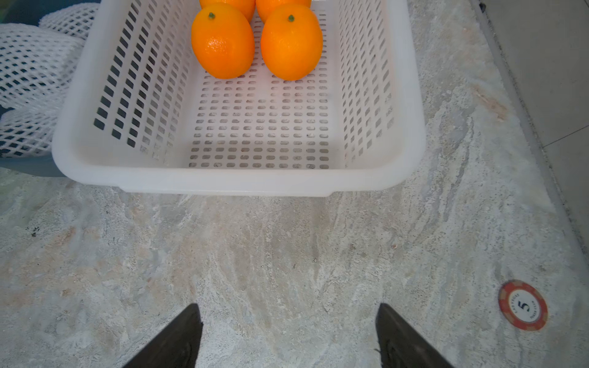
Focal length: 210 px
Question: Would the white basket located at (160, 128) need to be nudged right or left to be horizontally centred in the image?
Answer: Right

Question: Are the robot's fingers to the left of the orange located at (224, 46)? Answer yes or no.
Answer: No

Question: I need the orange located at (224, 46) at the red poker chip. Do I move it left or right in the picture?
Answer: Right

Question: Going by the picture alone, is the orange located at (224, 46) up or down from the red poker chip? One word.
Answer: Up

Question: Vertically in the frame, which direction is the orange located at (224, 46) from the white basket located at (160, 128): down or up?
Answer: Up

